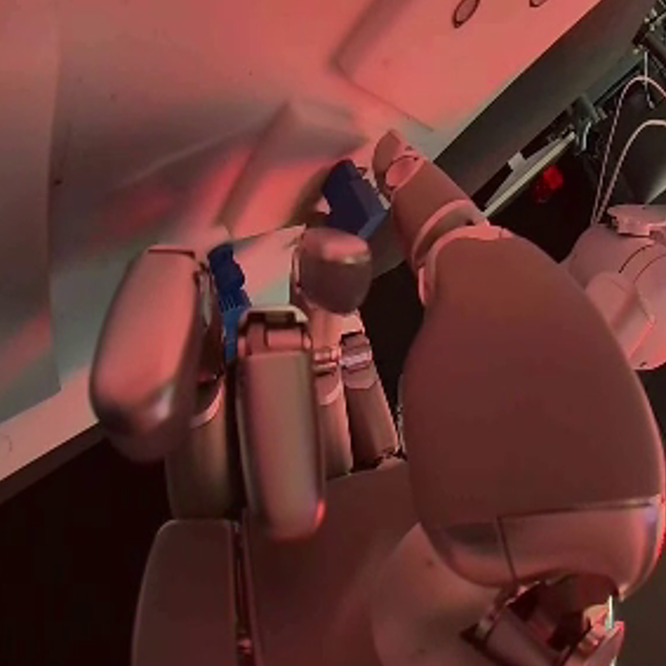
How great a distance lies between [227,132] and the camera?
83mm

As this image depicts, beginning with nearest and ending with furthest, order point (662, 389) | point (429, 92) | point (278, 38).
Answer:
point (278, 38) < point (429, 92) < point (662, 389)

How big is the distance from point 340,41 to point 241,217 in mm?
60

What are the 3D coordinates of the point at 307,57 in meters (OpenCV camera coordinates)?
(-0.010, -0.060, 0.076)

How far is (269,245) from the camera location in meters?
0.168

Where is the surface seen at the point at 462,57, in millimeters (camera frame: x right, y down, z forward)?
(50, -90, 102)

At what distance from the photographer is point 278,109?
0.286ft

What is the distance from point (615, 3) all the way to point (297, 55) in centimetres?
29.3

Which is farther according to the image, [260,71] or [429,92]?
[429,92]

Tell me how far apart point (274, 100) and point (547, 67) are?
0.243m

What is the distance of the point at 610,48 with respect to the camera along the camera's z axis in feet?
0.736

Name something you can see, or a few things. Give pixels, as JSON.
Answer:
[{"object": "board", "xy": [130, 1]}]

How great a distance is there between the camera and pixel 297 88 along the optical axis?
8.4 cm

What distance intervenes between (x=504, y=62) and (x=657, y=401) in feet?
8.471

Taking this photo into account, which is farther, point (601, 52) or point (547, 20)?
point (601, 52)

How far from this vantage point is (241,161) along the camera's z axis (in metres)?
0.097

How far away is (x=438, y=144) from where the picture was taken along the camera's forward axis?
18.8 cm

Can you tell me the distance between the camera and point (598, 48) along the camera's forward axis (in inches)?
8.01
